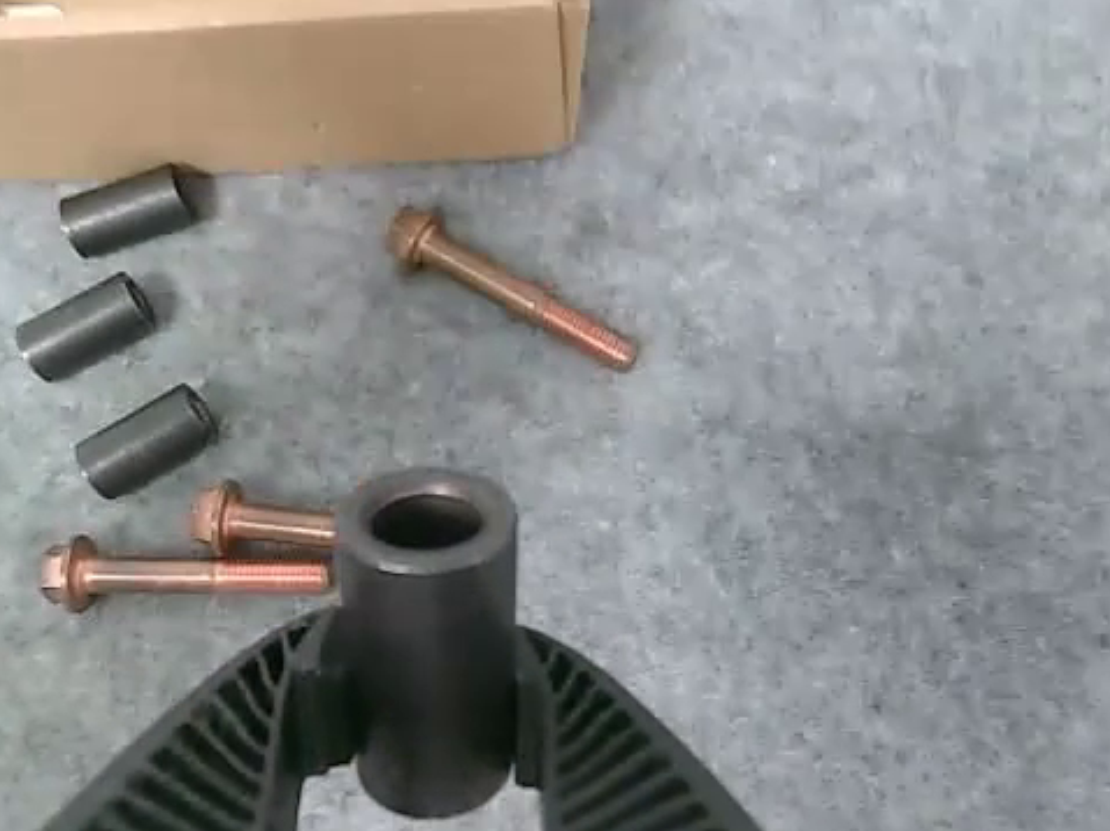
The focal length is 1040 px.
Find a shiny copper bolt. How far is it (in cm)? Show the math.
Pixel: (419, 242)
Opposite edges: (391, 226), (635, 345)
Apparent span = sqrt((635 - 391)^2 + (345 - 226)^2) = 271 px
Actual span ≈ 7.4 cm
Depth = focal length * actual span / apparent span = 1040 * 7.4 / 271 = 28.4 cm
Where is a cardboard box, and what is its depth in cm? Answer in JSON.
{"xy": [33, 47], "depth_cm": 25.1}
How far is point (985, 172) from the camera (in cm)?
28.7
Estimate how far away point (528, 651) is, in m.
0.126
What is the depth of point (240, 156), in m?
0.301
